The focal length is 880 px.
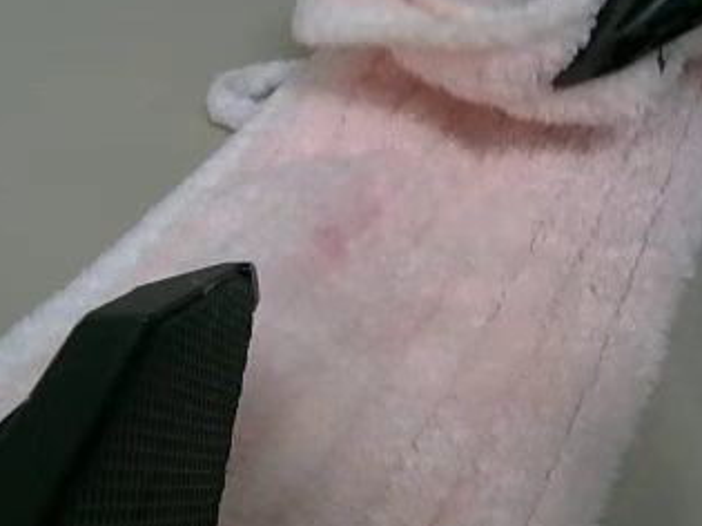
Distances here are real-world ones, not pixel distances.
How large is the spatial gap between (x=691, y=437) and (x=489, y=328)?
0.044m

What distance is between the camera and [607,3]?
0.186m

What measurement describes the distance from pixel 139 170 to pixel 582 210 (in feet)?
0.343

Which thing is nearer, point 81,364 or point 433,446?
point 81,364

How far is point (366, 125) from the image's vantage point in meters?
0.214

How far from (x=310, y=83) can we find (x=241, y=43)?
41mm

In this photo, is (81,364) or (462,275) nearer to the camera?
(81,364)

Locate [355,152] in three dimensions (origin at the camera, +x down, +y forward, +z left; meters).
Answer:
(-0.026, 0.207, -0.001)

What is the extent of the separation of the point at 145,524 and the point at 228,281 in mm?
32

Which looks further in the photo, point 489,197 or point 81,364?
point 489,197

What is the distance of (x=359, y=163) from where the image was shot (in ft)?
0.672

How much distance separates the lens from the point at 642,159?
0.691 feet

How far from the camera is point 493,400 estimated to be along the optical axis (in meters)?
0.163

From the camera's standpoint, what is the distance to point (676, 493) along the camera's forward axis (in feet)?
0.501

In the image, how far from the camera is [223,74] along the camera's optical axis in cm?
23.7

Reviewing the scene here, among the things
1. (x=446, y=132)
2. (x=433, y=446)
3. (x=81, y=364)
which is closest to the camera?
(x=81, y=364)

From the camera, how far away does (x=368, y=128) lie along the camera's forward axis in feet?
0.700

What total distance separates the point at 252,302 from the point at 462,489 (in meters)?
0.061

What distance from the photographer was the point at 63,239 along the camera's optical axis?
19.8 centimetres

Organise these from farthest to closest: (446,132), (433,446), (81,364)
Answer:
1. (446,132)
2. (433,446)
3. (81,364)

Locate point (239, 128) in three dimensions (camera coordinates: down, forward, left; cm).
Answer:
(-3.3, 21.6, 2.6)

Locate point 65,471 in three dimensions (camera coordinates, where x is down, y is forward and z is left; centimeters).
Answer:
(1.5, 6.5, 2.0)
